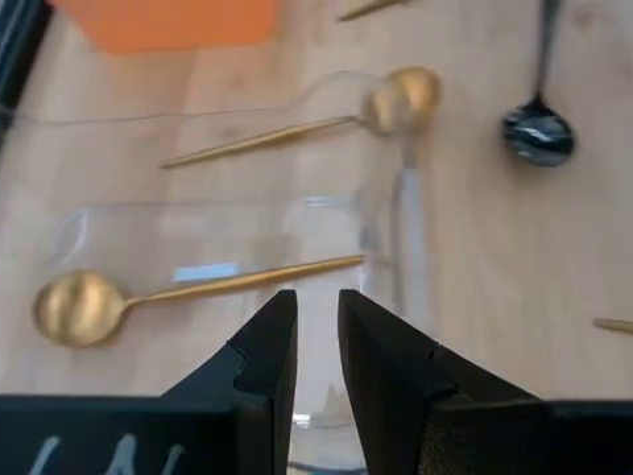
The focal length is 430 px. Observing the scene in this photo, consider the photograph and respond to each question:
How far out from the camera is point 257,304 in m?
0.27

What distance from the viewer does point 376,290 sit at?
0.27 metres

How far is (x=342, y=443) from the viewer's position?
23.7cm

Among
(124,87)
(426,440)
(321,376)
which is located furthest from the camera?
(124,87)

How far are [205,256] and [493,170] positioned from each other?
0.20 metres

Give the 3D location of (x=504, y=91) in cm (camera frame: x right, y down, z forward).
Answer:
(13.4, -10.4, 31.8)

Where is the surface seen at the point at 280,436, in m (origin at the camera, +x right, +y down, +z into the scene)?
(-0.006, 0.031, 0.066)

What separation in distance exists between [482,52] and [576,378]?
0.23 meters

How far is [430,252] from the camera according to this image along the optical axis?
276 mm

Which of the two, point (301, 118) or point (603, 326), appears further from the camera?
point (301, 118)

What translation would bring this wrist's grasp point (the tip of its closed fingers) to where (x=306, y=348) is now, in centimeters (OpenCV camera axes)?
(-0.7, 4.7, 14.8)

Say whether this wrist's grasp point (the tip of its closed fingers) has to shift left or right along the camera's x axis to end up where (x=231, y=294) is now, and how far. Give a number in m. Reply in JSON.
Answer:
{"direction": "left", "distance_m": 0.056}

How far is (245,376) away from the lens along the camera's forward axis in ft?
0.20

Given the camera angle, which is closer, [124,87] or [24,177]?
[24,177]

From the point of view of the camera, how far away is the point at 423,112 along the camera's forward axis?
0.971ft

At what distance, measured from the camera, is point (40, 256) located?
29.4cm

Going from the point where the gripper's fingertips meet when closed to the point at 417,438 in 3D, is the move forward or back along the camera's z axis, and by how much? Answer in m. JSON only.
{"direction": "back", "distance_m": 0.048}

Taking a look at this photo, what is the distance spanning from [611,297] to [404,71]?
7.48 inches

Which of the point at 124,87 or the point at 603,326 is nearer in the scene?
the point at 603,326

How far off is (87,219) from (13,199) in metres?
0.07

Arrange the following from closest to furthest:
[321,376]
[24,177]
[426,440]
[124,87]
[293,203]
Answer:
[426,440] → [321,376] → [293,203] → [24,177] → [124,87]

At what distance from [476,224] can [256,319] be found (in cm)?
22.8

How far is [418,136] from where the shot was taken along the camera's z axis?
30.9 cm

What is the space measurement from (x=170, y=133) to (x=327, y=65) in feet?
0.44

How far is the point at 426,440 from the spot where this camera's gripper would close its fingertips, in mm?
53

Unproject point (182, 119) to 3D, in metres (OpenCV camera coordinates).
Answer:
(-0.107, -0.094, 0.331)

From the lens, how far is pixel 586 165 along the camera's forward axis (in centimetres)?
29.2
